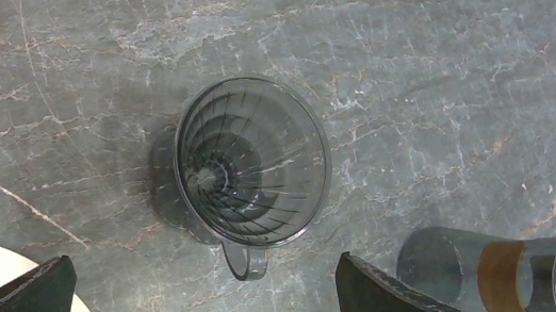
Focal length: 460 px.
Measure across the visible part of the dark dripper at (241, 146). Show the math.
Real span ≈ 10.3 cm
Opposite edges: (202, 90), (300, 232)
Apparent span = √((300 - 202)² + (232 - 90)²) = 173 px
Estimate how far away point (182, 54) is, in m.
0.350
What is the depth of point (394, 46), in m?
0.439
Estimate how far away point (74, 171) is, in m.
0.311
